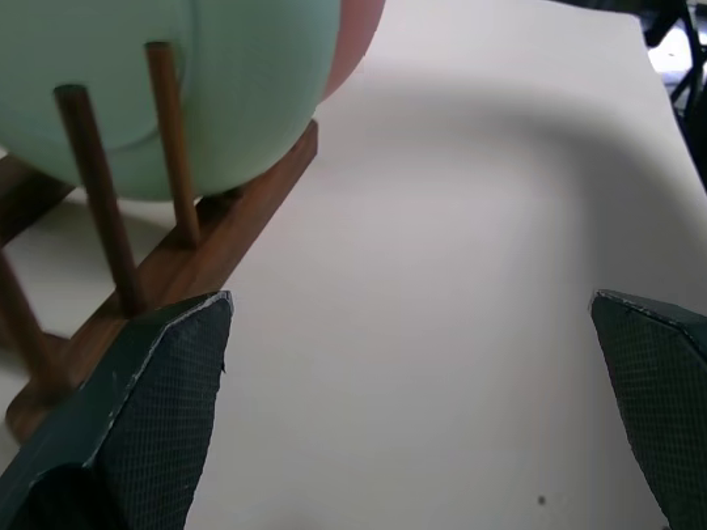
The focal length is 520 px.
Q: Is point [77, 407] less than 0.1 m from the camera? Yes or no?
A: Yes
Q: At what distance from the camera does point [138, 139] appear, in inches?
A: About 7.5 in
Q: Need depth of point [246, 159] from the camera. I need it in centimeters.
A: About 20.0 cm
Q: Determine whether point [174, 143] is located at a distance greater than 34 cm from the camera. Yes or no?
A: No
